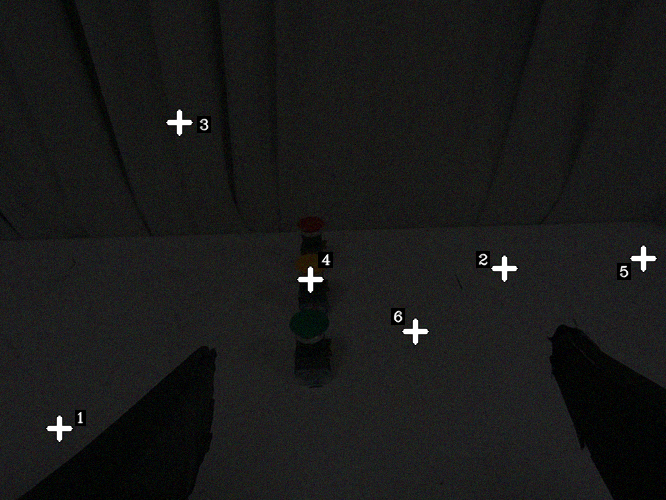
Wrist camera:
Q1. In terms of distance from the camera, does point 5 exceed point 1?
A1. Yes.

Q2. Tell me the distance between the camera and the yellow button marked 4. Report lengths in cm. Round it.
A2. ~48 centimeters.

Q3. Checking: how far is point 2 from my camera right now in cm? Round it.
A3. ~60 centimeters.

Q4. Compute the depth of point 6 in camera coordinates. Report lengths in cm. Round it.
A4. ~49 centimeters.

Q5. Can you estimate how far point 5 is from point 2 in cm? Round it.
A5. ~21 centimeters.

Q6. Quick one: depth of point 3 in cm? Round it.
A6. ~58 centimeters.

